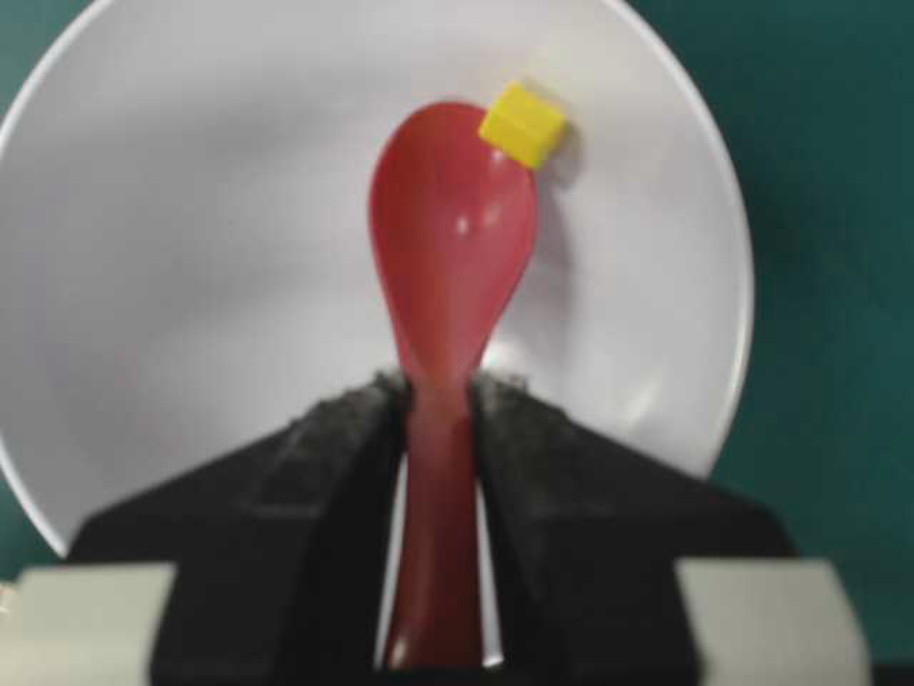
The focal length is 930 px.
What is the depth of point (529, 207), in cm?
19.1
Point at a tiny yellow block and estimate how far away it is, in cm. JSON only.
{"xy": [521, 125], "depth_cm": 19.5}
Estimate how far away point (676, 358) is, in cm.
18.8
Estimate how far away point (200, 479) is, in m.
0.099
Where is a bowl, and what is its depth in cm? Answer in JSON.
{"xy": [186, 272], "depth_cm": 21.9}
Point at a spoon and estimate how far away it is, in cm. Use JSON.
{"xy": [452, 242], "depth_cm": 18.5}
